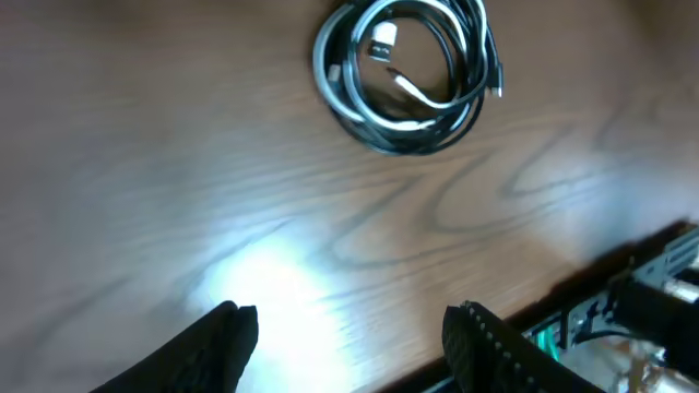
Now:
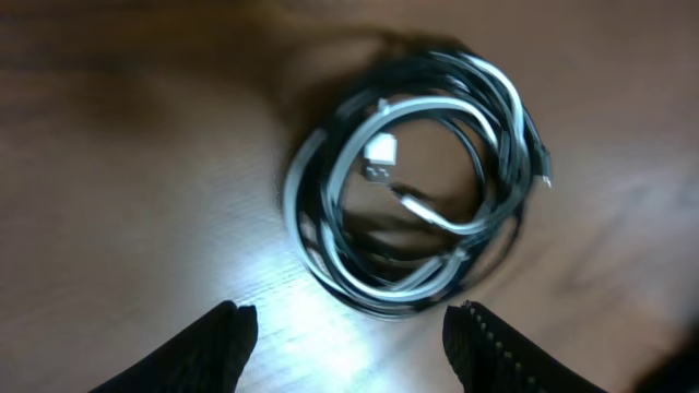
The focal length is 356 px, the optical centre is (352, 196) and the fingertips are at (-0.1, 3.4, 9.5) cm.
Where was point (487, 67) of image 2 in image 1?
out of view
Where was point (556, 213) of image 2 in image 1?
[503, 125]
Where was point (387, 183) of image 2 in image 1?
[387, 65]
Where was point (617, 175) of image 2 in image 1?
[555, 107]
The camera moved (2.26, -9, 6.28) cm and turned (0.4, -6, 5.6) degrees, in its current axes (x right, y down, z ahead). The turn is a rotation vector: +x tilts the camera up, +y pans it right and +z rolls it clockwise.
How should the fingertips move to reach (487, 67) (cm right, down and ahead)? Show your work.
Match in image 1: out of view, so can't triangulate
Estimated depth ≈ 18.5 cm
Right of the camera = (x - centre x) * depth / focal length = (487 - 352) * 18.5 / 356 = 7.0 cm
Down from the camera = (y - centre y) * depth / focal length = (67 - 196) * 18.5 / 356 = -6.7 cm
From the fingertips = (right, down, depth) - fingertips = (7.0, -6.7, 18.5) - (-0.1, 3.4, 9.5) = (7.1, -10.1, 9.0) cm
Would the fingertips close on that exact spot? no
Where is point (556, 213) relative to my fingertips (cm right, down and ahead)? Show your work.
Match in image 1: (503, 125)
Lens distortion: small
With the camera's turn undone = (503, 125) rotated by (-0.4, 6, -5.6) degrees = (541, 107)
Parallax in y = 107 - 213 = -106 px
Pixels from centre = 107 - 196 = -89 px
Depth = (focal length * move down - pixels from centre * move ahead) / parallax = (356 * (-9) - (-89) * 6.28) / (-106) = (-3204 - (-558.92)) / (-106) = -2645.08 / (-106) = 25.0 cm
Right of the camera = (x - centre x) * depth / focal length = (556 - 352) * 25.0 / 356 = 14.3 cm
Down from the camera = (y - centre y) * depth / focal length = (213 - 196) * 25.0 / 356 = 1.2 cm
From the fingertips = (right, down, depth) - fingertips = (14.3, 1.2, 25.0) - (-0.1, 3.4, 9.5) = (14.4, -2.2, 15.5) cm
Would the fingertips close on that exact spot? no
